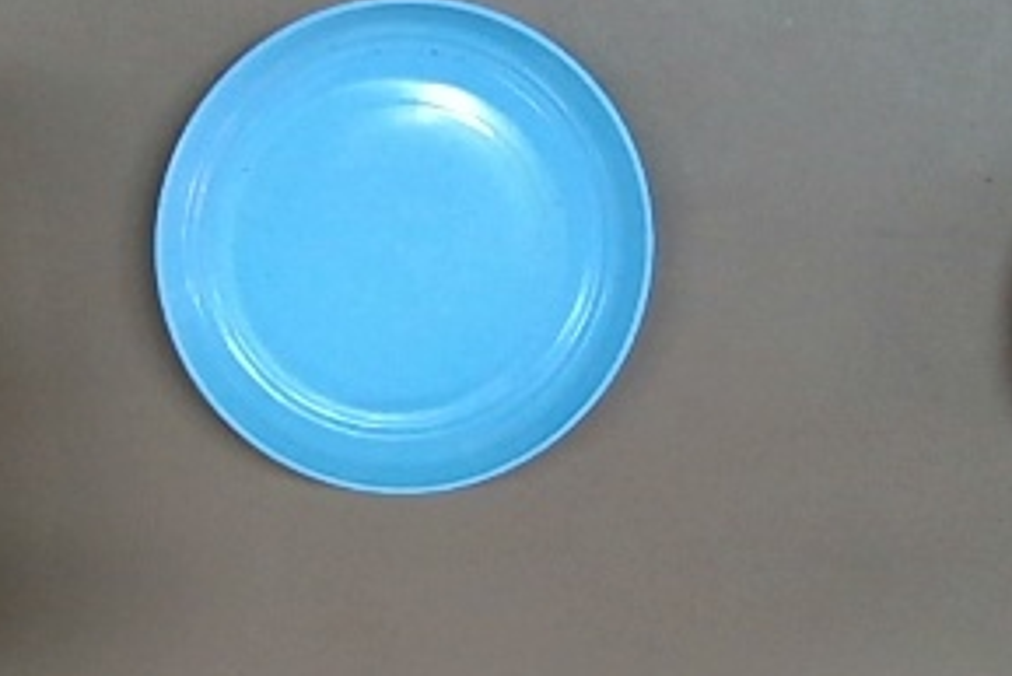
- Looking at the picture, what's the actual width of the blue plate (centimetres)? Leave out the unit.
= 19.8
- Checking: how far is the blue plate from my camera right now (centimetres)? Leave out the unit.
= 55.2
